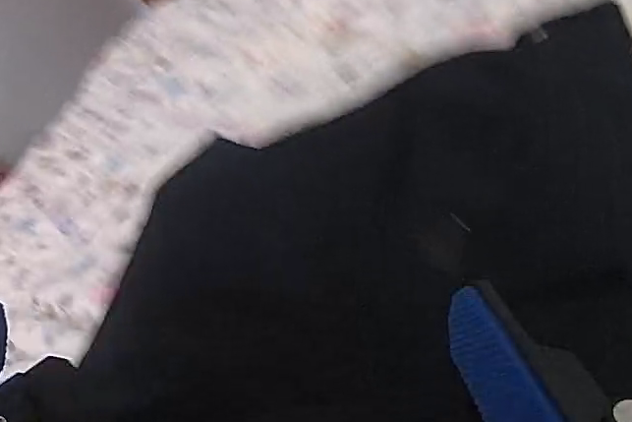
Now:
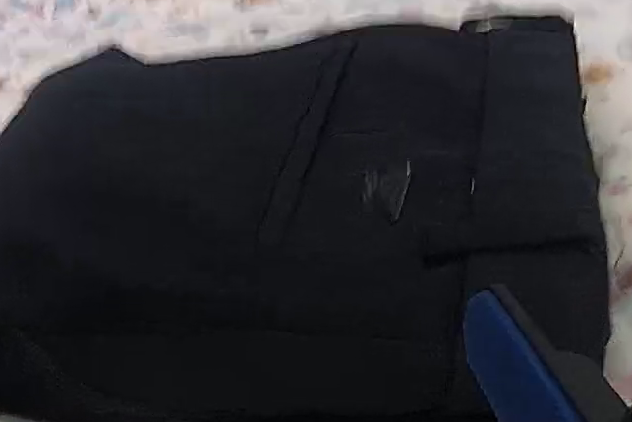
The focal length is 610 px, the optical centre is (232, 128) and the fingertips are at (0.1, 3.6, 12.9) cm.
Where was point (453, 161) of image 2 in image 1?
[516, 191]
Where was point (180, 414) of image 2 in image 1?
out of view
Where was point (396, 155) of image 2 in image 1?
[465, 195]
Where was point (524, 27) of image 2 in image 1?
[569, 30]
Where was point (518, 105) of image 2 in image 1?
[566, 118]
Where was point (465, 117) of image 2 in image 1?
[523, 142]
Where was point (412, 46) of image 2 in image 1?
[469, 81]
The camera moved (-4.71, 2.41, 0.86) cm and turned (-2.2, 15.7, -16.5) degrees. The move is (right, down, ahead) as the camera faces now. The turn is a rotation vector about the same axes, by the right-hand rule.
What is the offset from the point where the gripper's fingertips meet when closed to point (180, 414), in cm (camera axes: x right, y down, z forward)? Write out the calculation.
In image 1: out of view, so can't triangulate
Depth by eye ≈ 15.9 cm
Right of the camera ≈ -1.5 cm
Down from the camera ≈ 8.1 cm
From the fingertips = (right, down, depth) - fingertips = (-1.5, 8.1, 15.9) - (0.1, 3.6, 12.9) = (-1.6, 4.5, 3.0) cm
Is that point where the fingertips would close? no
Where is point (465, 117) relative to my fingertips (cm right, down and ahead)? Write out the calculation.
In image 1: (523, 142)
Lens distortion: large, but it has little effect on this depth
Without the rotation = (523, 142) rotated by (2.2, -15.7, 16.5) degrees = (328, 171)
Parallax in x = 328 - 465 = -137 px
Pixels from centre = 328 - 232 = 96 px
Depth = (focal length * move right - pixels from centre * move ahead) / parallax = (610 * (-4.71) - 96 * 0.86) / (-137) = (-2873.1 - 82.56) / (-137) = -2955.66 / (-137) = 21.6 cm
Right of the camera ≈ 8.6 cm
Down from the camera ≈ -0.4 cm
From the fingertips = (right, down, depth) - fingertips = (8.6, -0.4, 21.6) - (0.1, 3.6, 12.9) = (8.5, -4.0, 8.7) cm
Is that point where the fingertips would close? no
